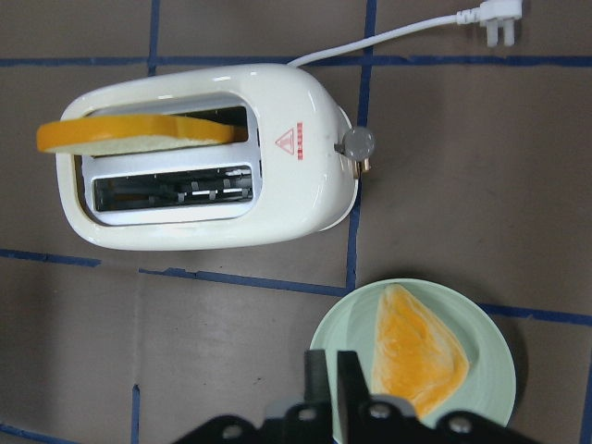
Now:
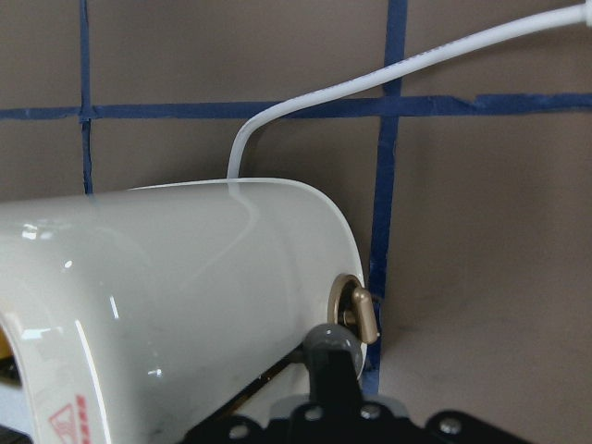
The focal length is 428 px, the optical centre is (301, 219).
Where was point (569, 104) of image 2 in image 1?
[450, 60]
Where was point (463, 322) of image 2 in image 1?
[405, 170]
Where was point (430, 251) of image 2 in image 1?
[388, 135]
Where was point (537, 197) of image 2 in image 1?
[438, 104]
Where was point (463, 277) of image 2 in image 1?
[404, 147]
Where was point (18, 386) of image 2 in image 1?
[244, 141]
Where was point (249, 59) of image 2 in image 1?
[283, 31]
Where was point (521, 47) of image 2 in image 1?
[430, 33]
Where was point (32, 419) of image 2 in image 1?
[262, 146]
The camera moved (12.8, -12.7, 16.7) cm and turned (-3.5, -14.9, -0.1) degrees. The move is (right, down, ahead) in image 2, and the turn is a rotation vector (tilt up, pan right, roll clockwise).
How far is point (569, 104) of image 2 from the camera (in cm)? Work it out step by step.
Same point in image 1: (450, 60)
Lens distortion: small
Without the rotation = (450, 60) rotated by (3.5, 14.9, 0.1) degrees = (598, 4)
Shift in y = 4 - 104 = -100 px
Pixels from centre = 4 - 219 = -215 px
Depth = (focal length * move down - pixels from centre * move ahead) / shift = (428 * (-12.7) - (-215) * 16.7) / (-100) = (-5435.6 - (-3590.5)) / (-100) = -1845.1 / (-100) = 18.5 cm
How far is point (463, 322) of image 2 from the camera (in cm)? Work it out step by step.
Same point in image 1: (405, 170)
Lens distortion: small
Without the rotation = (405, 170) rotated by (3.5, 14.9, 0.1) degrees = (536, 137)
Shift in y = 137 - 322 = -185 px
Pixels from centre = 137 - 219 = -82 px
Depth = (focal length * move down - pixels from centre * move ahead) / shift = (428 * (-12.7) - (-82) * 16.7) / (-185) = (-5435.6 - (-1369.4)) / (-185) = -4066.2 / (-185) = 22.0 cm
